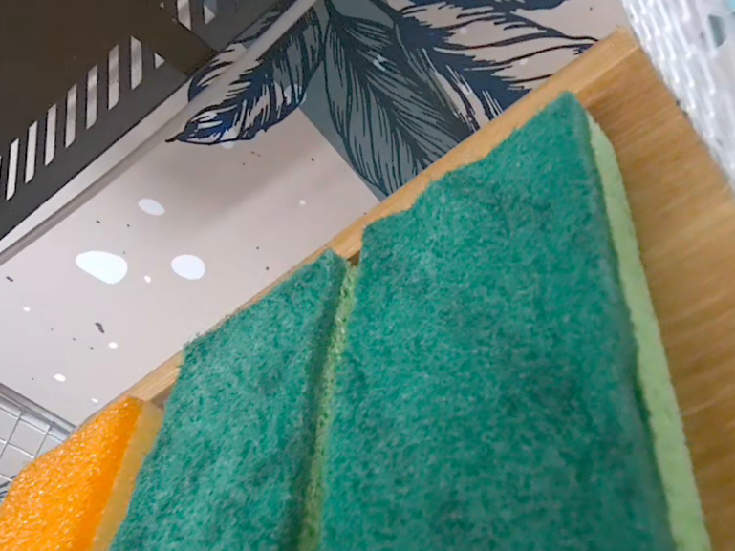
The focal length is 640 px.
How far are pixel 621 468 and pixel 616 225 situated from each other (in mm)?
53

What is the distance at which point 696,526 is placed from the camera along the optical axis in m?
0.083

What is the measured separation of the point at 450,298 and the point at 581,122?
1.95 inches

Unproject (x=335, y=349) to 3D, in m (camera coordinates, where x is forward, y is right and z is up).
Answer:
(0.165, -0.006, -0.018)

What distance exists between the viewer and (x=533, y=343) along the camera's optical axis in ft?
0.361

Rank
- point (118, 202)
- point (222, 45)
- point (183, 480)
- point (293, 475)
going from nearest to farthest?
point (293, 475), point (183, 480), point (222, 45), point (118, 202)

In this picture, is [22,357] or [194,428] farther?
[22,357]

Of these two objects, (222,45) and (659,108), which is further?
(222,45)

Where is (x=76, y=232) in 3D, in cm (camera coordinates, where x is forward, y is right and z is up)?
(51.2, -20.0, 2.6)

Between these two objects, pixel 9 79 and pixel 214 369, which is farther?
pixel 9 79

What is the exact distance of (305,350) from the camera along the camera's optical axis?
0.534 feet

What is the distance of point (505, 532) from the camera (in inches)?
3.63

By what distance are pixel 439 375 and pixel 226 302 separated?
0.432m

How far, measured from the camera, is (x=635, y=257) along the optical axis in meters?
0.121

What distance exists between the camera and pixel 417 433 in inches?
4.61

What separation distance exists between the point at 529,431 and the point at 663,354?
2.9 centimetres

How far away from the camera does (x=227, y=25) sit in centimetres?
23.9

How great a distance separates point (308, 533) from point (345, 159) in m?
0.344

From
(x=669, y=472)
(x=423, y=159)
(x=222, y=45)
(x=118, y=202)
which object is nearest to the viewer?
(x=669, y=472)

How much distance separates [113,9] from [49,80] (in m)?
0.038

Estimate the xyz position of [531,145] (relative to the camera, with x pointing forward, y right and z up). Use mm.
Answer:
(147, 39, 28)

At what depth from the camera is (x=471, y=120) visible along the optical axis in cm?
42.4

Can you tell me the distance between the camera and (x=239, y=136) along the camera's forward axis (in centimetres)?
45.1
